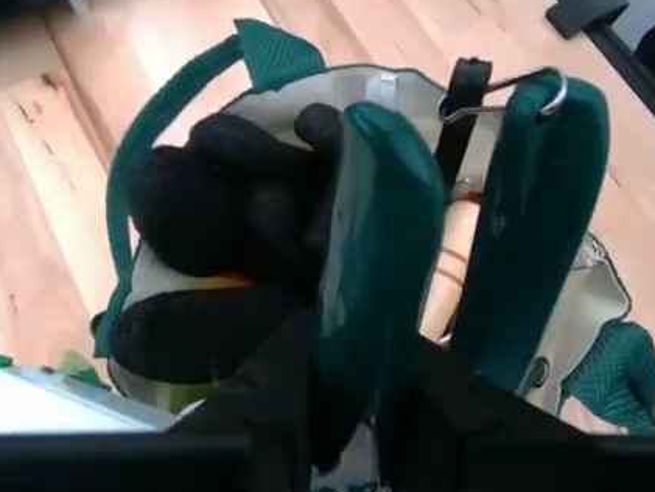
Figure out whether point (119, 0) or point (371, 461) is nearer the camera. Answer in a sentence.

Comparing how far point (371, 461) and point (119, 0) are from the camera, the nearer is point (371, 461).

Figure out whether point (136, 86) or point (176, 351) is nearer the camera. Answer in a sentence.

Comparing how far point (176, 351) and point (136, 86) are from the camera, the nearer is point (176, 351).

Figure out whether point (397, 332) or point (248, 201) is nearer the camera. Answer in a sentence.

Comparing how far point (248, 201) and point (397, 332) are from the camera, the nearer is point (397, 332).

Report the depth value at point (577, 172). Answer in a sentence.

The estimated depth of point (577, 172) from the camera is 2.9 inches.

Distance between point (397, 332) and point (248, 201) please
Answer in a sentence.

From point (397, 332) to point (248, 201) it is 3.4 inches.

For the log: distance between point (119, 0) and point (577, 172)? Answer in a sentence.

The distance of point (119, 0) from point (577, 172) is about 14.1 inches.

